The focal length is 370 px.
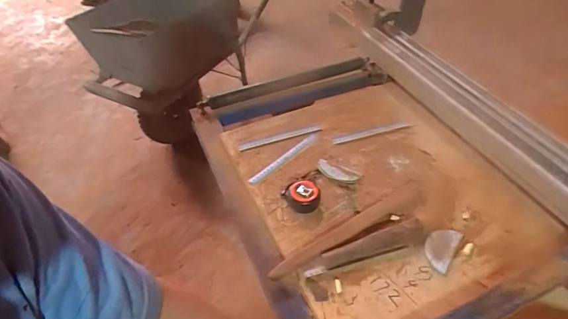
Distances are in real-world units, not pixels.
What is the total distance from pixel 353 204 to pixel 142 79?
1117mm

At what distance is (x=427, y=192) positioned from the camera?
71.9cm

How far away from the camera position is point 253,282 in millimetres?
1480

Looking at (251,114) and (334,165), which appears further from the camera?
(251,114)

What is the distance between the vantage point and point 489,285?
0.584 m

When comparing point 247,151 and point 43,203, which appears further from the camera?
point 247,151

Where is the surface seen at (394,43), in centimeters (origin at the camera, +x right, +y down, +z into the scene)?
(28.4, -29.8, 94.6)

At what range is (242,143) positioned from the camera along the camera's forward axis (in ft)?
2.661

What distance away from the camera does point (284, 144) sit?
31.96 inches

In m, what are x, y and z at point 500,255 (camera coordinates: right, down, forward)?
(0.363, 0.162, 0.620)

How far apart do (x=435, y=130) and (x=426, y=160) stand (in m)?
0.096

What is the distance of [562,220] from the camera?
66.3 centimetres

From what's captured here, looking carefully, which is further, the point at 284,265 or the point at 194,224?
the point at 194,224

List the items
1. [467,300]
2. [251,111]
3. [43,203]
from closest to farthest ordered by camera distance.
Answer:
[43,203] < [467,300] < [251,111]

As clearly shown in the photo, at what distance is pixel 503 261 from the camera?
0.612 meters

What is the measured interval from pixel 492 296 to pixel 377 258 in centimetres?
17.5

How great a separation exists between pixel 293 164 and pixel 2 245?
58.9 centimetres

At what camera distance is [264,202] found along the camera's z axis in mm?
716

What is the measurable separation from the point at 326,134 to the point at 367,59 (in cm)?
31.7

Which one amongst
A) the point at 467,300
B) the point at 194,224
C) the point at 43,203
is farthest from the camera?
the point at 194,224

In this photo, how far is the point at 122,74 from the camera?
1488 millimetres

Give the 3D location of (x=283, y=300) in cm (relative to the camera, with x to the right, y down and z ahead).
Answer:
(-0.1, 22.8, 59.9)

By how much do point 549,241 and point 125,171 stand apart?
1794 millimetres
